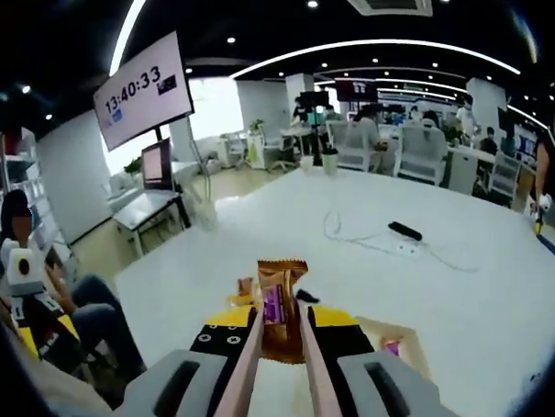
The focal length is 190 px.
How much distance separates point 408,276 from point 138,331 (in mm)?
646

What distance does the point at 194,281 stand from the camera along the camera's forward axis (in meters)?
0.445

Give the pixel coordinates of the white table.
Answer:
[463,293]

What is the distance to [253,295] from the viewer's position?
0.380 meters

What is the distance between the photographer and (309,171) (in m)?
1.061

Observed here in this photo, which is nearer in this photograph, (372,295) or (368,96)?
(372,295)

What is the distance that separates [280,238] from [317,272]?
0.177 metres

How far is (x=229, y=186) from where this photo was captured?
3.451 metres

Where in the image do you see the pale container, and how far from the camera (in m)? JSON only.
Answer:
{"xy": [400, 338], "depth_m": 0.221}

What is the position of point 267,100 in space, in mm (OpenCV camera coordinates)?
(-337, -3439, 5514)

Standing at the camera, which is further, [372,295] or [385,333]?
[372,295]

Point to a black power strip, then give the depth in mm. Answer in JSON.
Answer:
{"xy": [404, 230], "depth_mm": 483}

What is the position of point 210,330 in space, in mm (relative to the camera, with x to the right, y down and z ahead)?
(-31, 55, 72)

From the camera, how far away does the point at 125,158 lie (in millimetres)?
3048

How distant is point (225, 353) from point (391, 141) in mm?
2719

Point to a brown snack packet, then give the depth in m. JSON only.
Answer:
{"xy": [281, 307], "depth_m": 0.112}

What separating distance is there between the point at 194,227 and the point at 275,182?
49.0 cm

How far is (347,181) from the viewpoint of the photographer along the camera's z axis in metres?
0.914

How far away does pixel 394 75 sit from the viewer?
164.75 inches

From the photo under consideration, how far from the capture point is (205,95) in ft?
13.825

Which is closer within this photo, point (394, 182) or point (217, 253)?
point (217, 253)

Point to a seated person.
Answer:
(97, 312)
